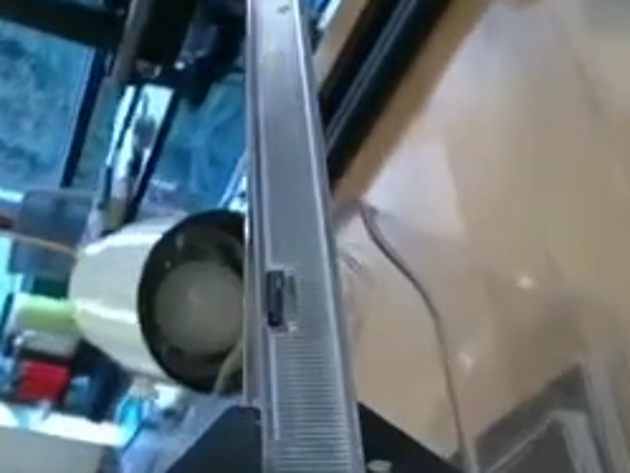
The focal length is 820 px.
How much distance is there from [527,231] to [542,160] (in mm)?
33

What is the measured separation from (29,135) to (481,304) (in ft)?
11.16

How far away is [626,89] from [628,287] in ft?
0.27

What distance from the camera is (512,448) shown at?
35.0 cm

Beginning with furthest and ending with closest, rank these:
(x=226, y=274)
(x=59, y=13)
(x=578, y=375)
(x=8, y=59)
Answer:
(x=8, y=59), (x=59, y=13), (x=226, y=274), (x=578, y=375)

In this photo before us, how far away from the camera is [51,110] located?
342.5 cm

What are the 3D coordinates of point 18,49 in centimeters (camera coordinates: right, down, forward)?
(-120.6, -76.1, 325.8)

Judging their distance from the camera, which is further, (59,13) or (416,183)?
(59,13)

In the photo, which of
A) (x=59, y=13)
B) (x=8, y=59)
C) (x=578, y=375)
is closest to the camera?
(x=578, y=375)

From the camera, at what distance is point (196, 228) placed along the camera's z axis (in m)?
0.48

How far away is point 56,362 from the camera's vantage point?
2.54 metres

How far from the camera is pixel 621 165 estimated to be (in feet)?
1.11

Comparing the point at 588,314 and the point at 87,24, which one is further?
the point at 87,24

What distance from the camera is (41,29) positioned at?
917 millimetres

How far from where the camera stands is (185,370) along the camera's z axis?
1.531ft

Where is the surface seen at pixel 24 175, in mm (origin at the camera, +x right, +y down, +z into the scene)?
(-1325, -277, 3612)

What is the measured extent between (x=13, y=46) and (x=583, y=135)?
3.26 metres

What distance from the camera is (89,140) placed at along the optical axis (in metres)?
3.48

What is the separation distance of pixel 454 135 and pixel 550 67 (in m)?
0.08

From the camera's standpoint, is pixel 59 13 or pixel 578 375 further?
pixel 59 13

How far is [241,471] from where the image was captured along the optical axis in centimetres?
8.0

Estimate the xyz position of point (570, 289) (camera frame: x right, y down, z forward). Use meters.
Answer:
(0.102, 0.022, 0.346)

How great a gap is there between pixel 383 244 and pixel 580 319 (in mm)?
188
